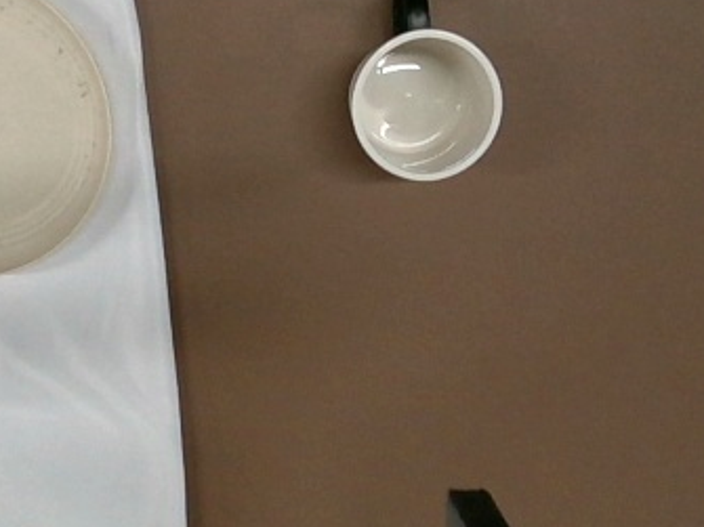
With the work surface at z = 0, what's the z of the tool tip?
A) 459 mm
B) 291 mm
A)
